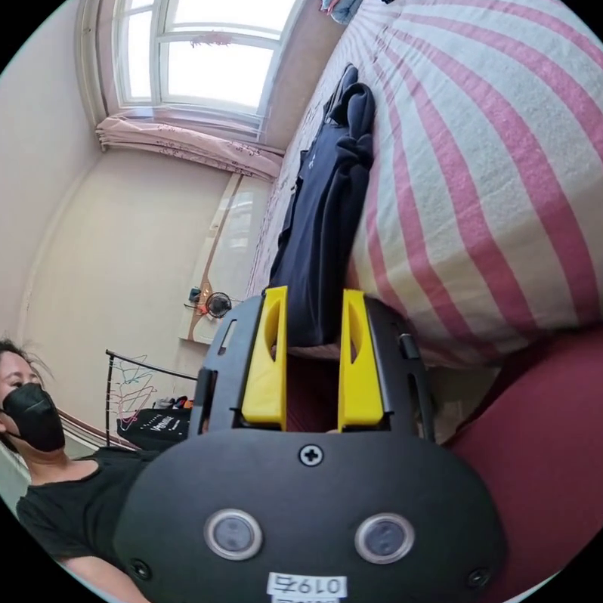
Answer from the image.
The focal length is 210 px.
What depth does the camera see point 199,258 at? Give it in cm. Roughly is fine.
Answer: 239 centimetres.
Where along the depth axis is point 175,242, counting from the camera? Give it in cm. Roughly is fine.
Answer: 238 centimetres.
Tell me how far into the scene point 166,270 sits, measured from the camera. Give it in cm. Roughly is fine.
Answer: 228 centimetres.
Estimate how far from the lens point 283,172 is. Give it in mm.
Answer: 2080 millimetres.
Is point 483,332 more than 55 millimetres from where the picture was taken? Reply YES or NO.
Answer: YES.
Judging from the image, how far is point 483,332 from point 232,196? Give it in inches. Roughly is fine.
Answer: 124 inches.
